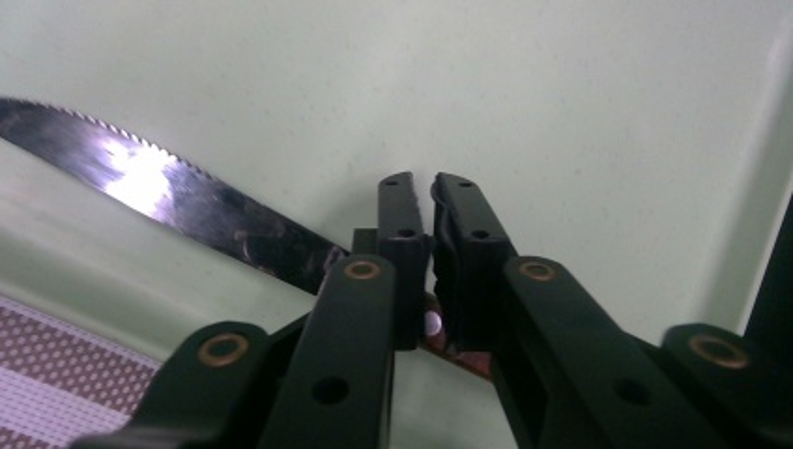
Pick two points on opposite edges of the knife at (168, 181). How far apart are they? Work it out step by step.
Real size ≈ 1.5 cm
Edges: (150, 217), (180, 159)
Size in the image = √((180 − 150)² + (217 − 159)²) = 65 px
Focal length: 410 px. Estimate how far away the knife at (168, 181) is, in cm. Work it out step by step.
Depth = focal length × real size / size in the image = 410 × 1.5 / 65 = 9.5 cm
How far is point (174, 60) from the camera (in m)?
0.095
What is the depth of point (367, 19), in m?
0.109
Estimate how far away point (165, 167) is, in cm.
9.3
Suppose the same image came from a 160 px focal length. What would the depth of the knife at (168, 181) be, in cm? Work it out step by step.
Depth = focal length × real size / size in the image = 160 × 1.5 / 65 = 3.7 cm
